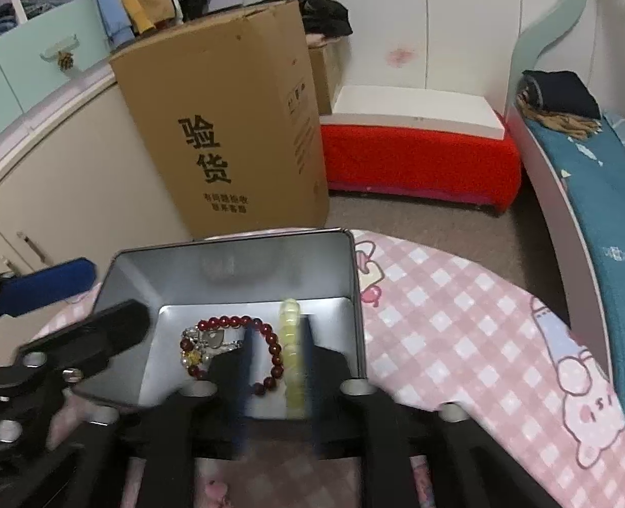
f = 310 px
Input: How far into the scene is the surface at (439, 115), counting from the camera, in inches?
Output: 39.1
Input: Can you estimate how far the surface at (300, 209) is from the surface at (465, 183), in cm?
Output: 66.5
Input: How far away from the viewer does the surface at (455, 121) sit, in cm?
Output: 95.6
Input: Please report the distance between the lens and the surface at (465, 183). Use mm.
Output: 1084
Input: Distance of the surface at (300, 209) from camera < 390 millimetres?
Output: no
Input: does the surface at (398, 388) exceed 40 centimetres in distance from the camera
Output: no
